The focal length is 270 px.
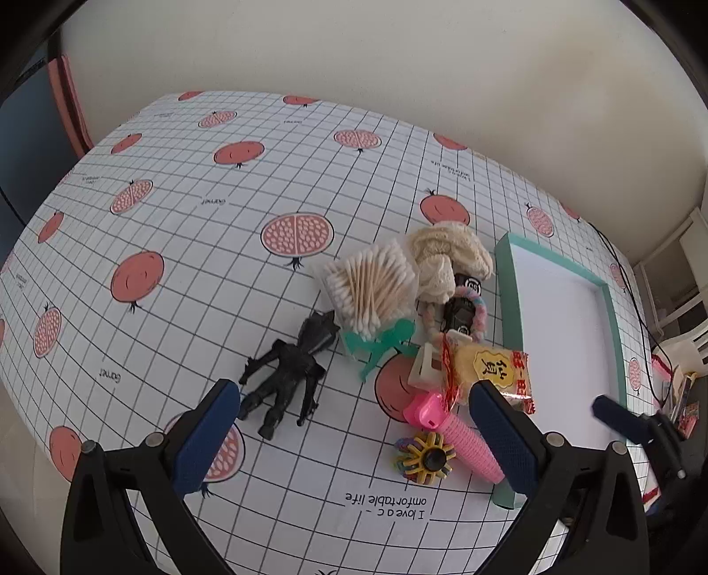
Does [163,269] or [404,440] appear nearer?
[404,440]

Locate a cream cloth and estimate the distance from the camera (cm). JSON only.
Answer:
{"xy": [447, 257], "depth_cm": 21.8}

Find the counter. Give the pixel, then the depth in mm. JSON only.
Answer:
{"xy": [186, 248], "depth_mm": 234}

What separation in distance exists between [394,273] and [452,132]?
16.72 inches

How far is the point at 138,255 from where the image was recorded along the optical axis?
221 mm

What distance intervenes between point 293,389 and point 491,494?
7.87 inches

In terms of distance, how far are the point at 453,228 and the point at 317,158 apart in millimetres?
206

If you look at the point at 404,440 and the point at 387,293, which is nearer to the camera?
the point at 404,440

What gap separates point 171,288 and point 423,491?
0.282 meters

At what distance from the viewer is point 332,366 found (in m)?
0.210

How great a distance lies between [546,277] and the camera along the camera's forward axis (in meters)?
0.292

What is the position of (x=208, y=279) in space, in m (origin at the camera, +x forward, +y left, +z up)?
(0.224, 0.132, 0.023)

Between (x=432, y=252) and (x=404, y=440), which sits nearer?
(x=404, y=440)

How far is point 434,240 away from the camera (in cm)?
23.8

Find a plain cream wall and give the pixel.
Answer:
(354, 67)

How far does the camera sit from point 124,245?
8.78 inches

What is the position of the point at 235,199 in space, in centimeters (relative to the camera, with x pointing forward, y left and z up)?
(27.0, 13.2, 11.8)

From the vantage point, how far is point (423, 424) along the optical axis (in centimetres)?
17.2

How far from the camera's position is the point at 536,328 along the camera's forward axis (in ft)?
0.834

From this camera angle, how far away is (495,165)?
40.0 cm
